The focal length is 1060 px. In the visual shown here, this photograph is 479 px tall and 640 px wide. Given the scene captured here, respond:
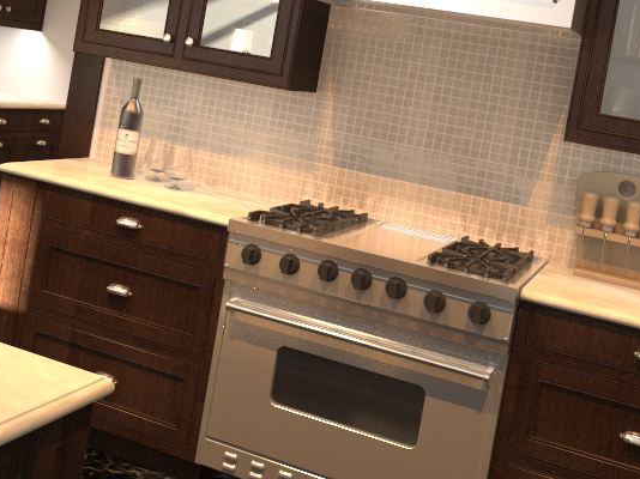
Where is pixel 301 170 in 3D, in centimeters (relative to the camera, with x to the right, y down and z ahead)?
(-7, -26, 402)

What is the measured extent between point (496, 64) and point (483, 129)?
0.77 feet

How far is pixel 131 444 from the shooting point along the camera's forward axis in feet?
12.3

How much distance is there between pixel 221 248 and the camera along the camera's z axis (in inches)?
138

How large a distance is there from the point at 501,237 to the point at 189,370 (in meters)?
1.17

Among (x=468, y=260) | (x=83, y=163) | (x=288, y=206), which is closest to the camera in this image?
(x=468, y=260)

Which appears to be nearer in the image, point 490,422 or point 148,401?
point 490,422

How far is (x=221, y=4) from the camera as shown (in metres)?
3.74

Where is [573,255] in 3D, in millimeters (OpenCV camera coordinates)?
(851, 45, 3740)

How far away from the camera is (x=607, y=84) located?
3359mm

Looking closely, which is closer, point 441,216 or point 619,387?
point 619,387

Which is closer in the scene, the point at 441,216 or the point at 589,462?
the point at 589,462

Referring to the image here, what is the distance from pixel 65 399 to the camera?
1.62m

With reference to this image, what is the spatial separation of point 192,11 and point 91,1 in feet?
1.42

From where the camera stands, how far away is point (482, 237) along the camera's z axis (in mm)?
3830

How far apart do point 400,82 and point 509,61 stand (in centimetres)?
39

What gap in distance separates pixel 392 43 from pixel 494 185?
0.62 m

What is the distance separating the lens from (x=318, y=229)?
339 centimetres

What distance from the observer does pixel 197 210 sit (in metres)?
3.50

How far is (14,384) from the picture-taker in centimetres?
162

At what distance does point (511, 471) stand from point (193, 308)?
3.58ft

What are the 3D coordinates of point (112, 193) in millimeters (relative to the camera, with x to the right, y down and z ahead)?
(-707, -151, 3586)

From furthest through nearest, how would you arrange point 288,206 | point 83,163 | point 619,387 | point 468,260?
1. point 83,163
2. point 288,206
3. point 468,260
4. point 619,387
